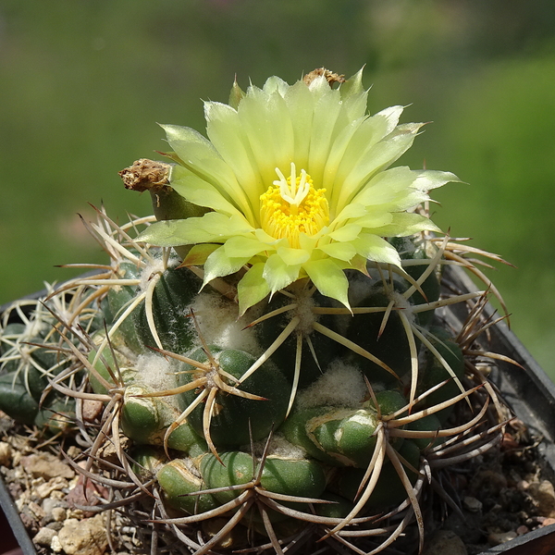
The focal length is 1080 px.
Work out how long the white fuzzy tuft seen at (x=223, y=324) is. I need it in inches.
0.5 in
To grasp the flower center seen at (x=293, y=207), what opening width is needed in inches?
0.4 in
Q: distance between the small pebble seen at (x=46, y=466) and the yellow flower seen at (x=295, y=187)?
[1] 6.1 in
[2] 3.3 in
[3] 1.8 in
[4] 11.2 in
2
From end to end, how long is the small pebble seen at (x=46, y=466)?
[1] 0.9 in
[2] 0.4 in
2
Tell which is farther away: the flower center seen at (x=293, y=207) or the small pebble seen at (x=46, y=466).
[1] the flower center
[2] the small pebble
2
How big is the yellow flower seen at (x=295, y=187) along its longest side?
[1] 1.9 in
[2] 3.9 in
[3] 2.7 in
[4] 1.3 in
1
